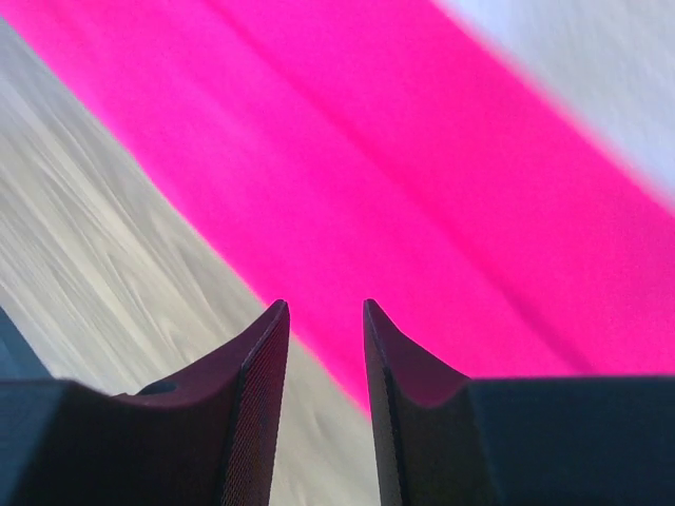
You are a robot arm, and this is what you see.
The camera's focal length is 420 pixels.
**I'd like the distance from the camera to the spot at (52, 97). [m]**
0.320 m from the camera.

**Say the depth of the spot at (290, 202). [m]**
Approximately 0.263 m.

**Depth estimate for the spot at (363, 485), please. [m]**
Close to 0.302 m.

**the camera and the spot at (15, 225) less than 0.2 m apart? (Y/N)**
N

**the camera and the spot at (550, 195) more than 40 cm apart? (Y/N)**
N

